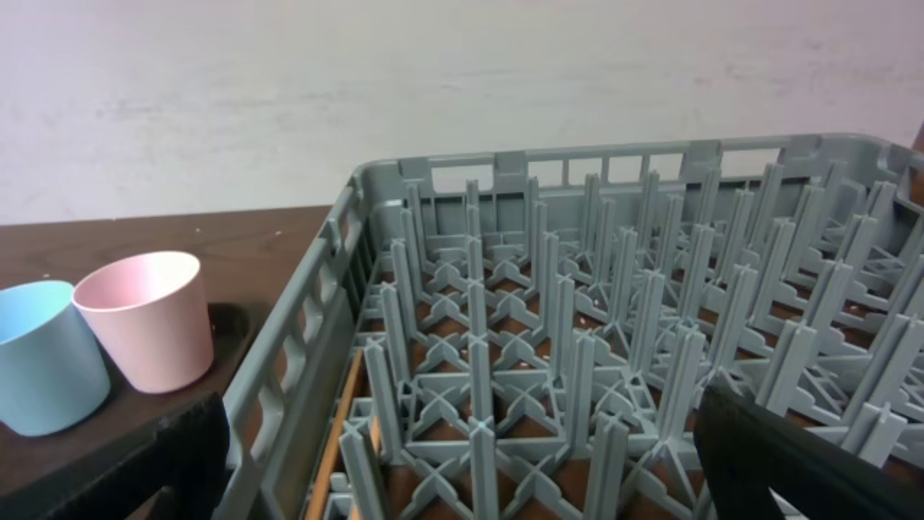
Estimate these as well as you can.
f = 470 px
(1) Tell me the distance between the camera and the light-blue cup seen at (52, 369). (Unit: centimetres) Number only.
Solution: 29.3
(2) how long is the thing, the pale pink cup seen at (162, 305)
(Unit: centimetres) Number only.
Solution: 9.8
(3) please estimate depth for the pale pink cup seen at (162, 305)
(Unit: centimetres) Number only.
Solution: 30.0
